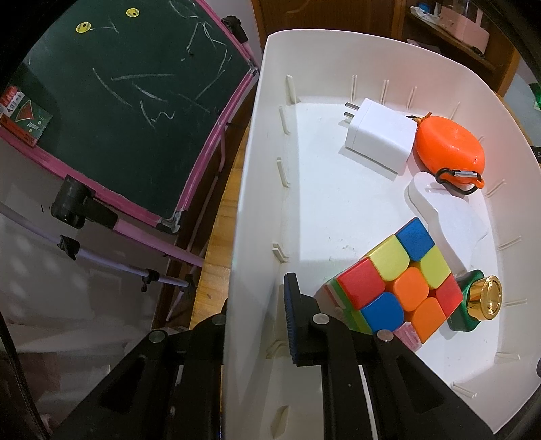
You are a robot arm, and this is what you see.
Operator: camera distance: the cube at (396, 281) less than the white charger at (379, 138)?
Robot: yes
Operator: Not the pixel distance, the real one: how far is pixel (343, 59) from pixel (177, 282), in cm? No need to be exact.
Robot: roughly 59 centimeters
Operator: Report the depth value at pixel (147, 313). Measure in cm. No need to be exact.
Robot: roughly 67 centimeters
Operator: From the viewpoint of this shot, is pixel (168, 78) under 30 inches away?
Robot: yes
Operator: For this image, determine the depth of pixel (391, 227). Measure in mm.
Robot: roughly 143 millimeters
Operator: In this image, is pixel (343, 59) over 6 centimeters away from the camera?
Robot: yes
